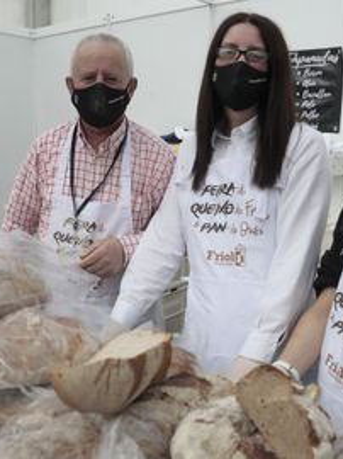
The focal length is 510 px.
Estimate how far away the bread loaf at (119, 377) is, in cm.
59.2
